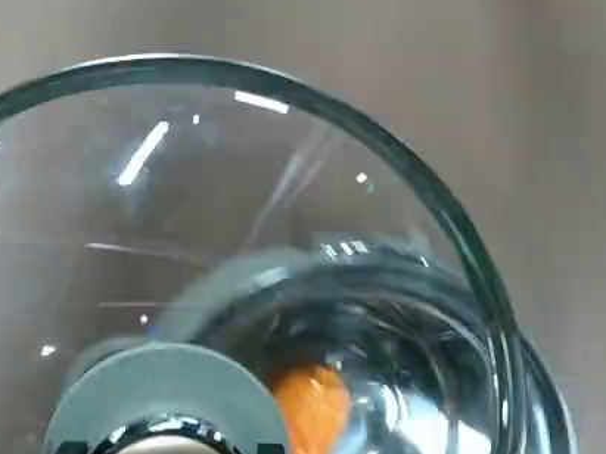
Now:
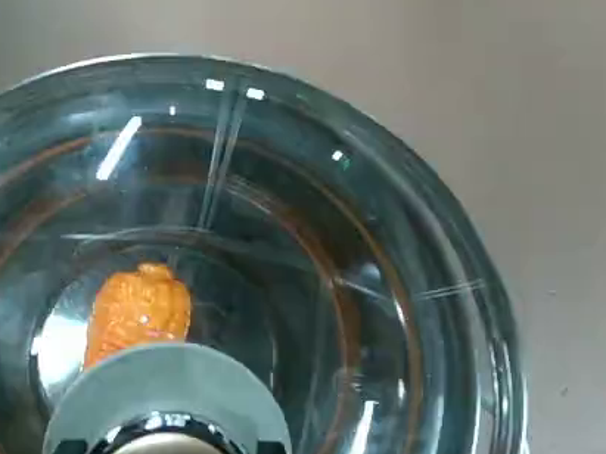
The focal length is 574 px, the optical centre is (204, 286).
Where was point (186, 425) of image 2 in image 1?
moved
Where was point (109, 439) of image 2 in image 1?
moved
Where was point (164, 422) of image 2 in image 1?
moved
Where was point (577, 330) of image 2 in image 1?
out of view
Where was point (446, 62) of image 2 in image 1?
[540, 194]
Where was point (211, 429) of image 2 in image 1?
moved
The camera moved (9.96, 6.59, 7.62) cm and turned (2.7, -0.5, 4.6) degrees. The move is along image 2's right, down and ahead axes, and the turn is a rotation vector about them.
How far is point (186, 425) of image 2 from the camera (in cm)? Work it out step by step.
Match in image 1: it moved, so can't triangulate
Estimated depth ≈ 13.4 cm
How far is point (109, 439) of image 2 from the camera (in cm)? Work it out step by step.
Match in image 1: it moved, so can't triangulate
Estimated depth ≈ 13.3 cm
